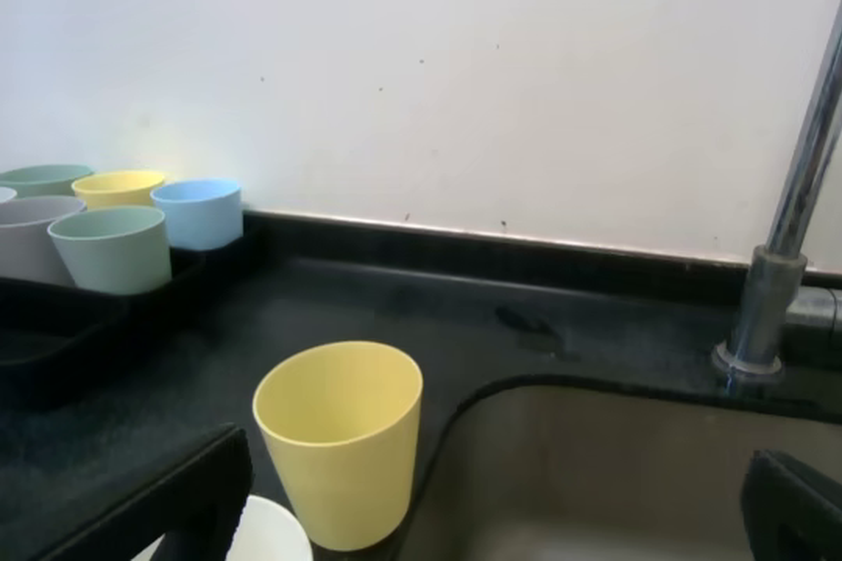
### If the slightly white cup at (x=268, y=539) is the target, which direction of camera turn would correct the aim, left or right?
left

### Would someone who claims the slightly white cup at (x=268, y=539) lies right of the image centre be mistaken?
yes

